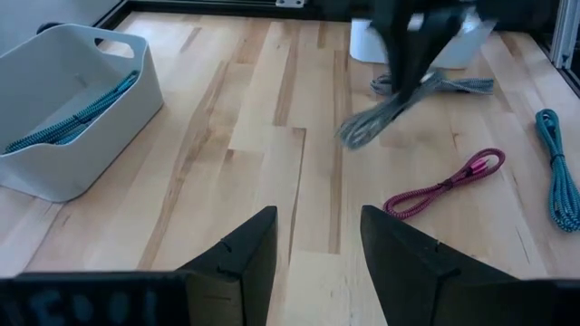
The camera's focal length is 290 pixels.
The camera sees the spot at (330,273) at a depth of 0.254 m.
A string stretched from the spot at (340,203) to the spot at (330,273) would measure 0.072 m.
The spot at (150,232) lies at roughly 0.279 m from the camera.
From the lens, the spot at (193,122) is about 0.372 m away.
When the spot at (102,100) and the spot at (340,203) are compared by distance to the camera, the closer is the spot at (340,203).
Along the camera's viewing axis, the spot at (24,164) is 0.247 m out.
